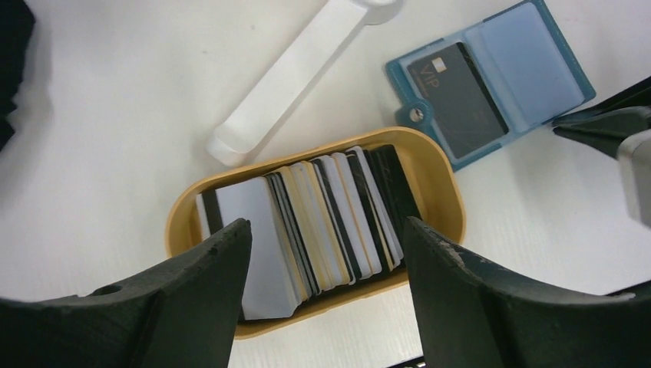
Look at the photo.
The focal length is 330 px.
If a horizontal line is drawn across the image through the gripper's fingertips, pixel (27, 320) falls below it.
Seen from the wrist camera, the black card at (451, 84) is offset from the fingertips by 10 centimetres to the right.
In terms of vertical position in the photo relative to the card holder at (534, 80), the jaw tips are further down.
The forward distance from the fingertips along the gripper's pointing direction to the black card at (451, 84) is 15 centimetres.
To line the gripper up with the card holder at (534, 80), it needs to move 17 centimetres to the right.
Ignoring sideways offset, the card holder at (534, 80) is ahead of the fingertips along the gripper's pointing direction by 16 centimetres.
